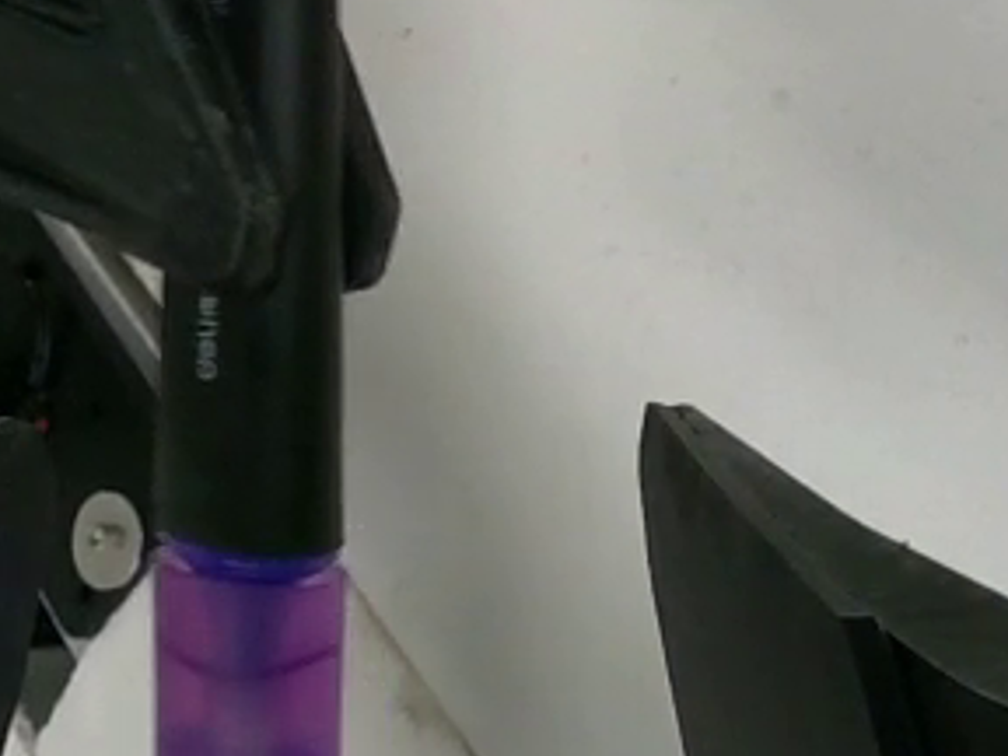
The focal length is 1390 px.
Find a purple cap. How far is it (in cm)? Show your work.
Pixel: (250, 635)
Edge pixels: (159, 682), (341, 688)
Span in pixels = √((341 - 159)² + (688 - 682)²) = 182 px
Physical span ≈ 2.2 cm
Depth = focal length · physical span / span in pixels = 1390 · 2.2 / 182 = 16.8 cm
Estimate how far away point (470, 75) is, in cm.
37.2
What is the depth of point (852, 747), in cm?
8.2
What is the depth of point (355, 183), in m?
0.168
